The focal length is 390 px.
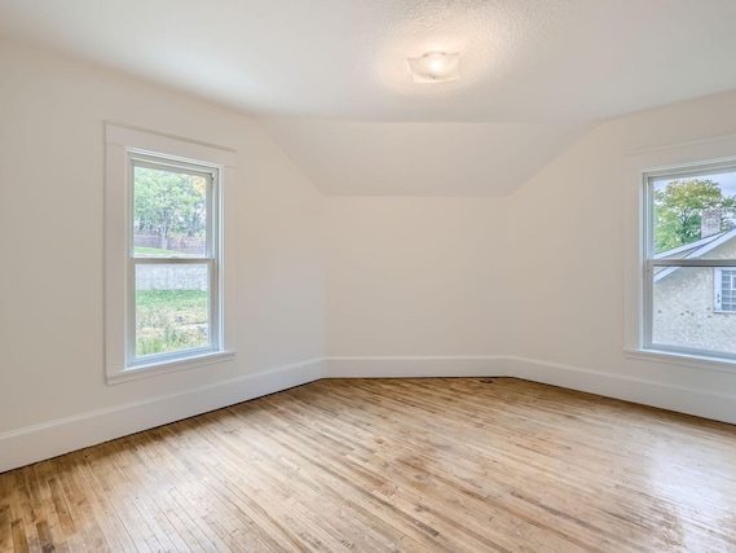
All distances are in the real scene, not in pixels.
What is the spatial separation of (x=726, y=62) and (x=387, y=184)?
2.64 m

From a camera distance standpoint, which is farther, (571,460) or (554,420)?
(554,420)

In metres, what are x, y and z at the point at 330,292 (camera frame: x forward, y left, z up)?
(4.30, 0.41, -0.17)

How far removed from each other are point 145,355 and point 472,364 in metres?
3.17

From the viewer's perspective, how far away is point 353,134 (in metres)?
3.61

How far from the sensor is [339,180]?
407cm

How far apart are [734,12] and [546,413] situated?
276 cm

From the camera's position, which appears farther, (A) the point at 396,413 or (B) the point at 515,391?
(B) the point at 515,391

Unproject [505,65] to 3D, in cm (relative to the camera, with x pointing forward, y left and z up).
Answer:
(249, -86, 133)

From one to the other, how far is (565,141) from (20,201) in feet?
14.0

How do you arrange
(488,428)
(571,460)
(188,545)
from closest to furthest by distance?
1. (188,545)
2. (571,460)
3. (488,428)

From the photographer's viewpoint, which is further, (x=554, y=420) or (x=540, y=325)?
(x=540, y=325)

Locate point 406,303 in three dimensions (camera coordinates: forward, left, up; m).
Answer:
(4.34, -0.43, -0.30)

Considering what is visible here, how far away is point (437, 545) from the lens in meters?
1.68

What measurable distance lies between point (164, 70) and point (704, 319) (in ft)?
14.7

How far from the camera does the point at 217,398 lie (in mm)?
3296

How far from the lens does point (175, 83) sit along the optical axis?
2.79 metres

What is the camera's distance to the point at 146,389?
2866mm

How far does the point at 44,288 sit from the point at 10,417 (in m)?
0.77

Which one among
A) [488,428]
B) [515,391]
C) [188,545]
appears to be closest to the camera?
[188,545]

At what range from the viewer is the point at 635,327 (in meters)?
3.50

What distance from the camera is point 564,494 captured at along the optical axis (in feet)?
6.84

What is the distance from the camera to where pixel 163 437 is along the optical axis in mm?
2744
